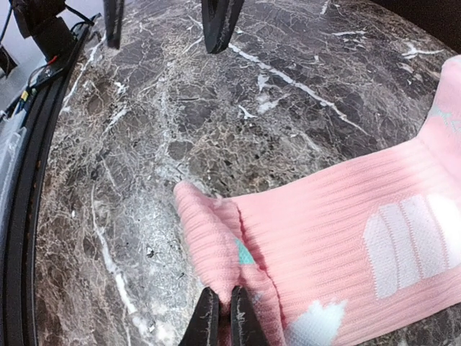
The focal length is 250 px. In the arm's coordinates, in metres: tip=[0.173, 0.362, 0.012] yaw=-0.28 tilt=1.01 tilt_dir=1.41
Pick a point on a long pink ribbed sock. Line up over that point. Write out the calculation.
Long pink ribbed sock: at (344, 254)
Going straight down, the gripper lands at: (224, 298)
Offset right in the picture ≈ 0.052 m
Offset up in the picture ≈ 0.015 m
Picture right, in the arm's axes = (cos(yaw), sin(yaw)) = (cos(-0.28), sin(-0.28)) = (0.961, -0.276)
Picture up, in the arm's axes = (-sin(yaw), cos(yaw)) = (0.276, 0.961)
Move = offset right * picture right + offset up * picture up = 0.052 * (0.961, -0.276) + 0.015 * (0.276, 0.961) = (0.054, 0.000) m
Target = tip + move = (0.173, 0.362) + (0.054, 0.000) = (0.227, 0.362) m
Distance to move = sqrt(0.054^2 + 0.000^2) = 0.054 m
Lined up to begin with (within 0.02 m)? 0.054 >= 0.02, so no
